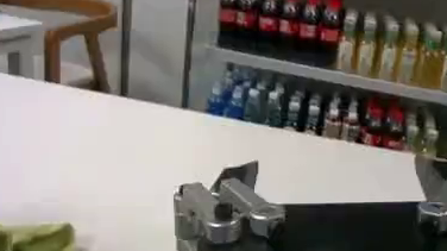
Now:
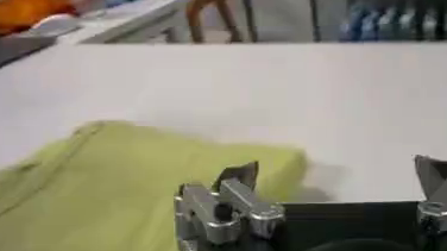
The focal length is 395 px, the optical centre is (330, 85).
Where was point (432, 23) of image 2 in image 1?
[297, 104]
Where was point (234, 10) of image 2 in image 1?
[106, 49]
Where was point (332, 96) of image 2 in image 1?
[158, 158]
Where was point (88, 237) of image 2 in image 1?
out of view
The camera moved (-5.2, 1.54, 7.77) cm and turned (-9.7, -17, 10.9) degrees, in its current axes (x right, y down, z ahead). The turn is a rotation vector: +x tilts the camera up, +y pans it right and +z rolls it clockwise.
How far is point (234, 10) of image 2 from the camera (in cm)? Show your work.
Same point in image 1: (106, 49)
Lens distortion: small
Without the rotation = (106, 49) rotated by (9.7, 17, -10.9) degrees = (230, 17)
Shift in y = 17 - 10 = 7 px, too small to triangulate
Depth by eye ~ 219.0 cm
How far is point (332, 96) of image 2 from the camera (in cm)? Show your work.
Same point in image 1: (158, 158)
Lens distortion: small
Without the rotation = (158, 158) rotated by (9.7, 17, -10.9) degrees = (295, 105)
Shift in x = 295 - 332 = -37 px
Pixels from centre = 295 - 330 = -35 px
Depth = (focal length * move right - pixels from centre * move ahead) / shift = (395 * (-5.2) - (-35) * 7.77) / (-37) = (-2054 - (-271.95)) / (-37) = -1782.05 / (-37) = 48.2 cm
